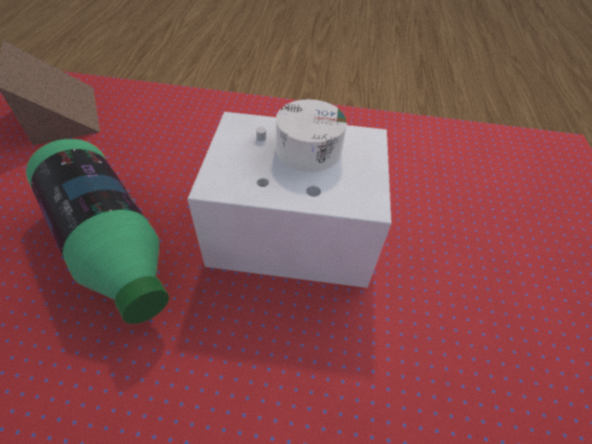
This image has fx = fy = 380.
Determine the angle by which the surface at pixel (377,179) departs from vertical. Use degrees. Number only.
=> 90
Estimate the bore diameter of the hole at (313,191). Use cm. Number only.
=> 1
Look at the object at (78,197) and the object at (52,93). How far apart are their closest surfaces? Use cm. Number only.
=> 8
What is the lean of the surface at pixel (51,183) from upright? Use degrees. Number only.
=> 61
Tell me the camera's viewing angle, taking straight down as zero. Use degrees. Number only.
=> 40
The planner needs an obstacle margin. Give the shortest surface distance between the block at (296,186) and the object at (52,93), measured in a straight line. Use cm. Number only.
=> 16
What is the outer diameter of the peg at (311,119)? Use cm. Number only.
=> 5
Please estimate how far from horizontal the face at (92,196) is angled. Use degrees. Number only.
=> 9
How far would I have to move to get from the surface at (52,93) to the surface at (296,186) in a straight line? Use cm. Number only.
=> 30
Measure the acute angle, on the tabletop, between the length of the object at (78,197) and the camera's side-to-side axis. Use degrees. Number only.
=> 52
